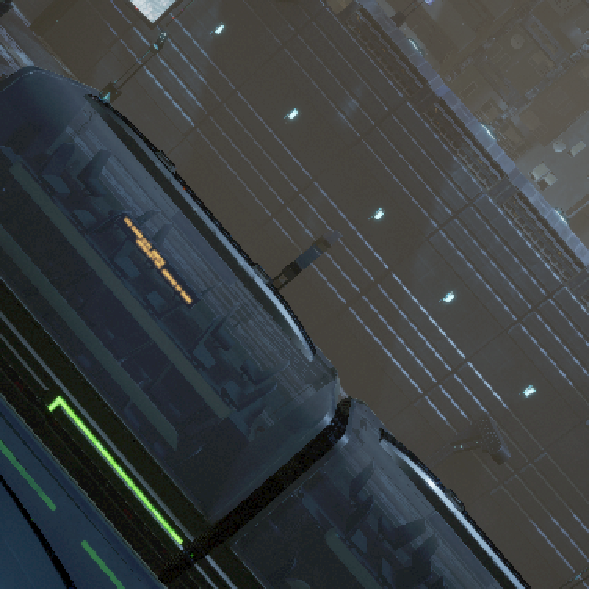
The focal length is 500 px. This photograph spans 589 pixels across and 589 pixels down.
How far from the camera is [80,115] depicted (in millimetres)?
21248

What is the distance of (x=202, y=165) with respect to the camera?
84.8 ft

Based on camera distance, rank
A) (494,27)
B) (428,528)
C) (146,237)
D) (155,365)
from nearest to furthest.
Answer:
(146,237) < (155,365) < (428,528) < (494,27)

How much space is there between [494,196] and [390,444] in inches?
715

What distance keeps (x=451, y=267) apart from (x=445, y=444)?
29.7 feet

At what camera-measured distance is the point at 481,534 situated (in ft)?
31.5

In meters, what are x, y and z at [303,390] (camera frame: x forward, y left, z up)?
(22.19, -0.47, -4.00)

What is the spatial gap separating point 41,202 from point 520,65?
36.6 m

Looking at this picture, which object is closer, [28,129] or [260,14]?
[28,129]

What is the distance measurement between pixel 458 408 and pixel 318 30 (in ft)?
66.1

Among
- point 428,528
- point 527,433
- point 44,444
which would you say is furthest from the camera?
point 527,433

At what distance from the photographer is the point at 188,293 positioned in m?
8.53

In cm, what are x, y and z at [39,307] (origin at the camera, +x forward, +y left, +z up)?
(1030, 491, -18)

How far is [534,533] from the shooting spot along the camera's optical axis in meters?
26.2

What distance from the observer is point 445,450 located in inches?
1019

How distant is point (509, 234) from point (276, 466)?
19.2 m

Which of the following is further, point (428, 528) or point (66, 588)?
point (428, 528)

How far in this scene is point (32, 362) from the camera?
907cm

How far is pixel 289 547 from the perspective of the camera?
11.0 m

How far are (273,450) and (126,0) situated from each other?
23.2 meters

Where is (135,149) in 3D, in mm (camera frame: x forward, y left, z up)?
(9131, 2857, 2682)

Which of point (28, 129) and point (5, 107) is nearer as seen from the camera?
point (5, 107)

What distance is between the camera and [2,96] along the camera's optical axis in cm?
865
